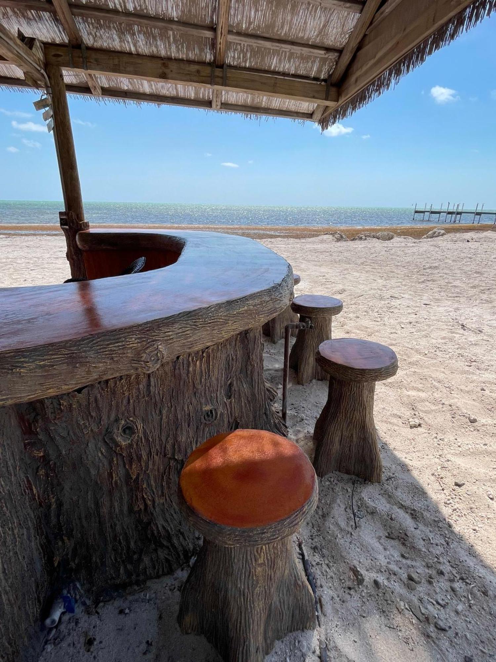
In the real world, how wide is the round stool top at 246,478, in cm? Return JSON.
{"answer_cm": 38.6}
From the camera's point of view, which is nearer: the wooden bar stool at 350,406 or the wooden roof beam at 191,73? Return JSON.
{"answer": "wooden bar stool"}
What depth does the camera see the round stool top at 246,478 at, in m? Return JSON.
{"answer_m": 1.107}
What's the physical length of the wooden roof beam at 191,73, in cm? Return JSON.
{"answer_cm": 256.6}
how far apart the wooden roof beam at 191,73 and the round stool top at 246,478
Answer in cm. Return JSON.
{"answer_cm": 355.5}
